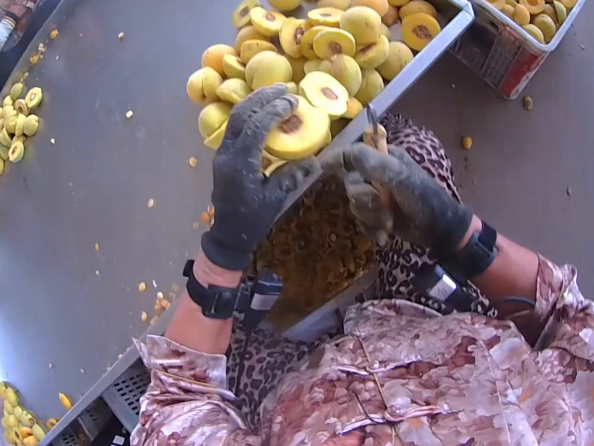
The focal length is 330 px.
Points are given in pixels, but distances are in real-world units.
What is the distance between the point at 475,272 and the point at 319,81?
0.950 feet

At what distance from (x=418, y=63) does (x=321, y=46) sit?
5.55 inches

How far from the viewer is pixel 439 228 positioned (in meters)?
0.301

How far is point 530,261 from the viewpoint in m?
0.281

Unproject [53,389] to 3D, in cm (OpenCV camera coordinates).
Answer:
(-67.3, 48.5, 64.1)

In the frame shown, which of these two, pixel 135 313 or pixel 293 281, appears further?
pixel 293 281

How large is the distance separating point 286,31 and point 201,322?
0.422 m

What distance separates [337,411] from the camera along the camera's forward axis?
189 millimetres

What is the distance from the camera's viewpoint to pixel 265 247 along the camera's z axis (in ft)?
2.546

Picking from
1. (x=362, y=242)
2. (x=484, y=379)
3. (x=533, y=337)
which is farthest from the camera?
(x=362, y=242)

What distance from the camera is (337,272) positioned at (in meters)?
0.725

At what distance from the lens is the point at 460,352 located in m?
0.218

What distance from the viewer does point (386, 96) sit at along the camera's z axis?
40.8 cm

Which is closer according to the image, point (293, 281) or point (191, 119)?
point (191, 119)

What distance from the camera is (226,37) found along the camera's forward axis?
0.589m

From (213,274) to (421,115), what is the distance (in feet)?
2.603

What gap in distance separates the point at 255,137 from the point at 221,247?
0.352 feet

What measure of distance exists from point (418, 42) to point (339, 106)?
8.07 inches

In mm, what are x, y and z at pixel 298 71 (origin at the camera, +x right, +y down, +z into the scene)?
(4, -239, 481)

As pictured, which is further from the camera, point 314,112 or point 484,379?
point 314,112

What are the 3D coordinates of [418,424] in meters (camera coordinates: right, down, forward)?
(0.071, 0.120, 0.158)

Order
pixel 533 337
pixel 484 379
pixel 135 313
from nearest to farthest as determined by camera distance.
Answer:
pixel 484 379 → pixel 533 337 → pixel 135 313

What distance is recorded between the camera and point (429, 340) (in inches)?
10.14
